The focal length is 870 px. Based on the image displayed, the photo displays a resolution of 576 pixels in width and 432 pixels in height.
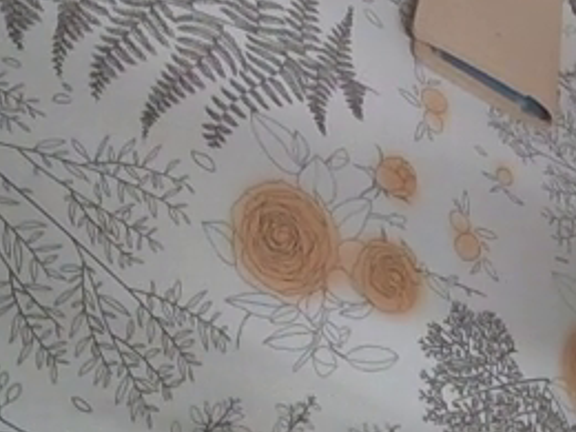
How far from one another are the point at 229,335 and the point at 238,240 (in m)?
0.031

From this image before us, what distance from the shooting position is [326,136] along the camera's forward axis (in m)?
0.308

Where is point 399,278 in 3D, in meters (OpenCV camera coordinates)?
(0.040, 0.022, 0.304)

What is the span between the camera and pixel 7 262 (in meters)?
0.237

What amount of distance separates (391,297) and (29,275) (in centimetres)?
12.0

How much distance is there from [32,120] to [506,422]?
0.619ft

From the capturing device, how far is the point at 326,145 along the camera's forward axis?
1.008 ft

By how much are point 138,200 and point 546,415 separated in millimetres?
170

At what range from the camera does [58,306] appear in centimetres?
24.0

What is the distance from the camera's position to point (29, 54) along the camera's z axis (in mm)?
261

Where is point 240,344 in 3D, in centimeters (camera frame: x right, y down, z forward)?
(-1.4, 3.8, 26.3)

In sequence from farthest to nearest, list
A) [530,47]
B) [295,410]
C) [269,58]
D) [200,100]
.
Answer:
[530,47], [269,58], [200,100], [295,410]

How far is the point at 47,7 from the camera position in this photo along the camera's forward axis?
0.883 feet

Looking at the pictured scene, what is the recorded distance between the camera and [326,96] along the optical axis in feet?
1.034

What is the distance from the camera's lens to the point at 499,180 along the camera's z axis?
34.7cm

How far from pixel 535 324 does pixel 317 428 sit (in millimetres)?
110

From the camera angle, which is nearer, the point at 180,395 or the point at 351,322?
the point at 180,395

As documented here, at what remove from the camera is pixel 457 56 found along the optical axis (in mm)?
347

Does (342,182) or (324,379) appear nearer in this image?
(324,379)

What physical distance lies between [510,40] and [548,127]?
0.043 metres

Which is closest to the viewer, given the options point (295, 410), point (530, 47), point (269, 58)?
point (295, 410)

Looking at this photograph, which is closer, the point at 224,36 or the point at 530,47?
the point at 224,36

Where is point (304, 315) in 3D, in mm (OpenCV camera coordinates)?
(6, 32, 278)
